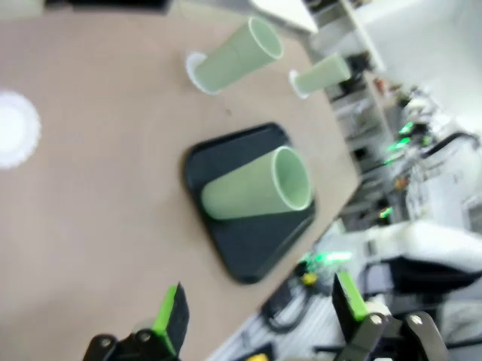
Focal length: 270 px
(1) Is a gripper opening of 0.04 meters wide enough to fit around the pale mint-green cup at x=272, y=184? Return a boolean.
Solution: False
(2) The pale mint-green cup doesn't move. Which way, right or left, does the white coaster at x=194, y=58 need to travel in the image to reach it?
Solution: Right.
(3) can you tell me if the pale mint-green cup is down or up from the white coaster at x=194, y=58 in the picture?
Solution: Down.
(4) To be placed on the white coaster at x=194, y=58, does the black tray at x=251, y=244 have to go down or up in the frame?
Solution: Up.
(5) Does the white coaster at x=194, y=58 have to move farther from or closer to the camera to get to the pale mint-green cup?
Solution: Closer.
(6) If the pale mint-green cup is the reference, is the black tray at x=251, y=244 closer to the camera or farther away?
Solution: Farther.
